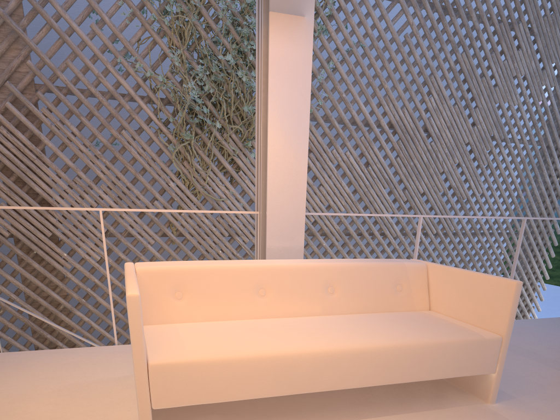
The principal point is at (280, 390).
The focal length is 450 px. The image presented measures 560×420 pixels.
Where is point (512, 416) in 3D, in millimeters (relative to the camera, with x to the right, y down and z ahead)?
(630, 71, 1221)

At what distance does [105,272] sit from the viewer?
2.91 m

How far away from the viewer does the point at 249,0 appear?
8.76 ft

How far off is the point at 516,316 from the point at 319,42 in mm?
3301

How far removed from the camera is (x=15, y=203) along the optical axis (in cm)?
259

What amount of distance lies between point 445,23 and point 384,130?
82 cm

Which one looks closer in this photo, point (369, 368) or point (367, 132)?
point (369, 368)

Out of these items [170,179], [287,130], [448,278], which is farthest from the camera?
[170,179]

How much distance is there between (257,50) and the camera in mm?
1544

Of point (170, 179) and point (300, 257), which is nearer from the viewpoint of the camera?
point (300, 257)

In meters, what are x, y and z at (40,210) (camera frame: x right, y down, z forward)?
(-1.41, -1.06, 2.65)

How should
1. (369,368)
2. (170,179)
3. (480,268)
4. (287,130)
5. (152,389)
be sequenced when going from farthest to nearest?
(480,268) > (170,179) > (287,130) > (369,368) > (152,389)

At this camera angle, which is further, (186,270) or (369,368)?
(186,270)

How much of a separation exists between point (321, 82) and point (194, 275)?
8.38 ft

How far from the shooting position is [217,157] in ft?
9.67

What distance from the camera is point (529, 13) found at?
11.5 ft

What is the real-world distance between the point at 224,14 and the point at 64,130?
116 cm

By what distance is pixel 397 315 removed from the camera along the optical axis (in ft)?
4.50

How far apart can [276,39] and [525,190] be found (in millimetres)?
3593

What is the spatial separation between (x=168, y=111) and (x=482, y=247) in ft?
9.72

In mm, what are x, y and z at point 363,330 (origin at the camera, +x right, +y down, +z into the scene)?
(222, -159, 1189)

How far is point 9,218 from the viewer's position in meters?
2.60

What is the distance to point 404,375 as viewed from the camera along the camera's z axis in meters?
1.16
